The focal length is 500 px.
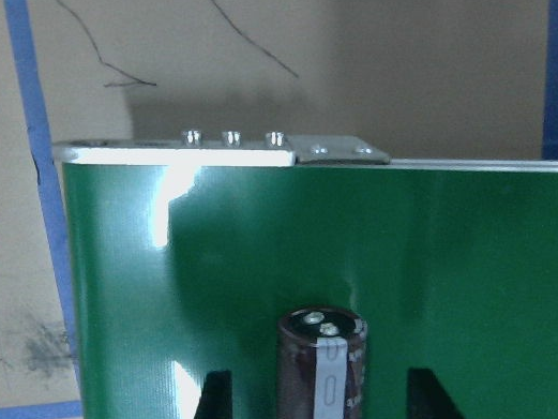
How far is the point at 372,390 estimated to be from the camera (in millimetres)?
190

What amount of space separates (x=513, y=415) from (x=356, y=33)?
176mm

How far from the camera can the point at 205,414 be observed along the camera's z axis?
0.417 ft

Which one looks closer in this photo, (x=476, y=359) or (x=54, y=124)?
(x=476, y=359)

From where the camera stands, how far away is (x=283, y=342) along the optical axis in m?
0.170

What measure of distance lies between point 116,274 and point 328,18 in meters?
0.145

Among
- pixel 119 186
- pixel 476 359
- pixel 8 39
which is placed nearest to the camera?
pixel 119 186

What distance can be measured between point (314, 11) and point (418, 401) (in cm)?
17.0

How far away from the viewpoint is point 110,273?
0.176 m

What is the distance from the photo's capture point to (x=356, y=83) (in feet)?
0.765

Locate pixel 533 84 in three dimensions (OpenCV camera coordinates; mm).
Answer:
(121, -60, 236)

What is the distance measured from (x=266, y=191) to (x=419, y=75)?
10.9cm

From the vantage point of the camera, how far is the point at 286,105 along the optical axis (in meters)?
0.234

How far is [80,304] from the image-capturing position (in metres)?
0.179

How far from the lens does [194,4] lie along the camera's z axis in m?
0.224

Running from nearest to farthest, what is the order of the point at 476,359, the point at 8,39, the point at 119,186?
the point at 119,186 → the point at 476,359 → the point at 8,39

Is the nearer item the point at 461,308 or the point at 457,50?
the point at 461,308

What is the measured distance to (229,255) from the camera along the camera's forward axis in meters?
0.177

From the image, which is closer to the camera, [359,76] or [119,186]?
[119,186]

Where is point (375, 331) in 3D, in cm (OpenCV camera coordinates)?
(3.6, 4.6, 18.6)

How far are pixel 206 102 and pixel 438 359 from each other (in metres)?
0.150

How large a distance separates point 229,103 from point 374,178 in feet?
0.300

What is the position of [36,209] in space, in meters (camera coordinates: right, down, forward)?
(-0.118, 0.000, 0.242)
